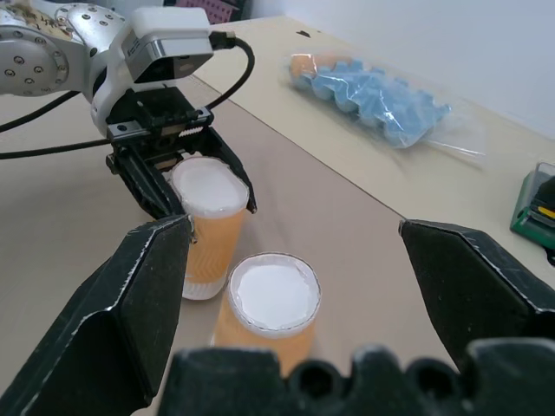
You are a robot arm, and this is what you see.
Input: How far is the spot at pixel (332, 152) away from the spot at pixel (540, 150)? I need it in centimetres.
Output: 36.1
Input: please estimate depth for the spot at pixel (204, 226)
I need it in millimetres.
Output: 219
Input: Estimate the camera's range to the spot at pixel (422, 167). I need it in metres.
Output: 0.450
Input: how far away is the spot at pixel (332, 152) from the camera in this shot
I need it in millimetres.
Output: 441
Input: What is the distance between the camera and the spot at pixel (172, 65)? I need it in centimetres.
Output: 20.9
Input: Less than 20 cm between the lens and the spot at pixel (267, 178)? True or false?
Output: False.
